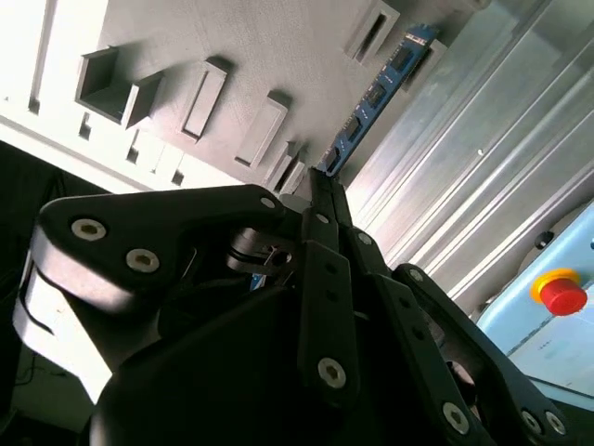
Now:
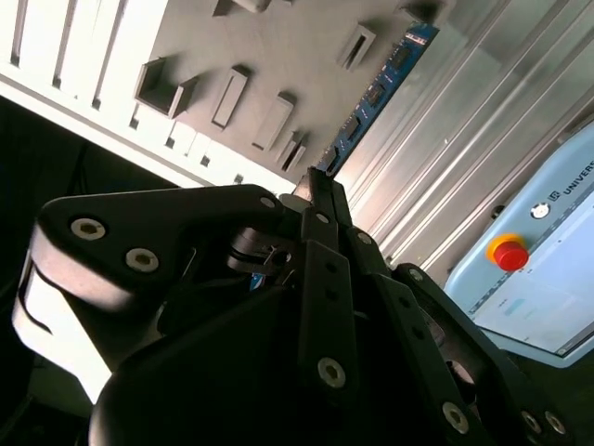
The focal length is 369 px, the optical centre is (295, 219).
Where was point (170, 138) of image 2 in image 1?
[132, 151]
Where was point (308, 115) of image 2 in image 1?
[307, 121]
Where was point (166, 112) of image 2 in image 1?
[118, 120]
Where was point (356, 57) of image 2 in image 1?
[373, 43]
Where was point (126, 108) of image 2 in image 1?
[74, 113]
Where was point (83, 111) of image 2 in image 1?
[17, 117]
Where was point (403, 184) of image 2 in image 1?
[425, 205]
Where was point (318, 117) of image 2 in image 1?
[320, 124]
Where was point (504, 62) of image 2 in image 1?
[564, 51]
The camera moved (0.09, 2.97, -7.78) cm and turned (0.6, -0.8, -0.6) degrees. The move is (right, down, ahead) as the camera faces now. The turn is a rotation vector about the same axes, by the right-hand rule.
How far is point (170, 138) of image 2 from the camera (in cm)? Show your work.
Same point in image 1: (132, 151)
Lens distortion: small
Without the rotation = (132, 151) rotated by (-0.6, 0.8, 0.6) degrees = (139, 154)
Parallax in x = 139 - 170 = -31 px
Pixels from centre = 139 - 295 = -156 px
Depth = (focal length * move right - pixels from centre * move ahead) / parallax = (369 * 0.09 - (-156) * (-7.78)) / (-31) = (33.21 - 1213.68) / (-31) = -1180.47 / (-31) = 38.1 cm
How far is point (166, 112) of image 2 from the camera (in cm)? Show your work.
Same point in image 1: (118, 120)
Lens distortion: small
Without the rotation = (118, 120) rotated by (-0.6, 0.8, 0.6) degrees = (126, 123)
Parallax in x = 126 - 166 = -40 px
Pixels from centre = 126 - 295 = -169 px
Depth = (focal length * move right - pixels from centre * move ahead) / parallax = (369 * 0.09 - (-169) * (-7.78)) / (-40) = (33.21 - 1314.82) / (-40) = -1281.61 / (-40) = 32.0 cm
